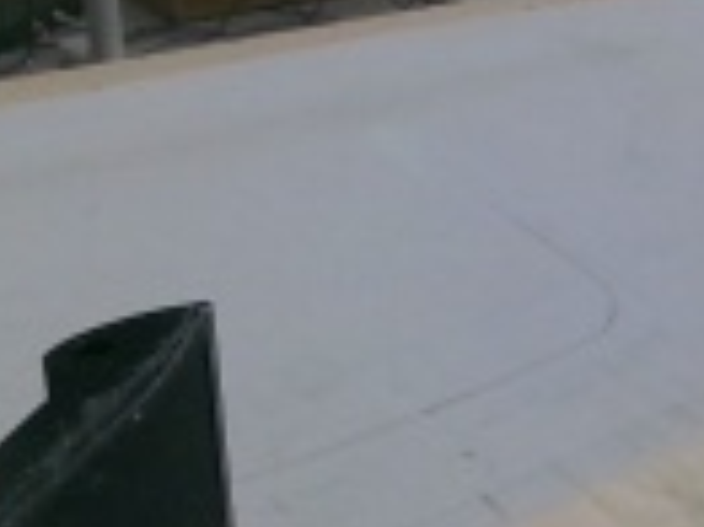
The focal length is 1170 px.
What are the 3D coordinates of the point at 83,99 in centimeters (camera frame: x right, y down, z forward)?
(-9.4, -5.9, 44.9)

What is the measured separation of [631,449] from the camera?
0.265 m

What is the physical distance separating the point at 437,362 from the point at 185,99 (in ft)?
0.627

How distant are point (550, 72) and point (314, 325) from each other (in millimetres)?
205

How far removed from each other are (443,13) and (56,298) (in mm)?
278

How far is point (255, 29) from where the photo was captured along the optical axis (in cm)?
246.3

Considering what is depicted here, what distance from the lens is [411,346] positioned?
303mm

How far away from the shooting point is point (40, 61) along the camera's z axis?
2.255 m

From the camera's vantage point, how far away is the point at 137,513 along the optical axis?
8.4 centimetres

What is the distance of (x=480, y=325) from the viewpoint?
312 millimetres

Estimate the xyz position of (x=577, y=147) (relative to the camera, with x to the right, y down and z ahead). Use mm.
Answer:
(81, -41, 410)

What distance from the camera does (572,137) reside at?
420 mm

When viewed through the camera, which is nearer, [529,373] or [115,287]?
[529,373]

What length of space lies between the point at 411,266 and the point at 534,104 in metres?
0.131

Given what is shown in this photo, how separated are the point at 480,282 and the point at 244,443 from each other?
92 mm

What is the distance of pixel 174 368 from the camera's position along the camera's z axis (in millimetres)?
91

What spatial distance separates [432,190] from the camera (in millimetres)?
380

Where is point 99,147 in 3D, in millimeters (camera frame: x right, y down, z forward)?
(-82, -38, 411)

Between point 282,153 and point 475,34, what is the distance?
14.6cm
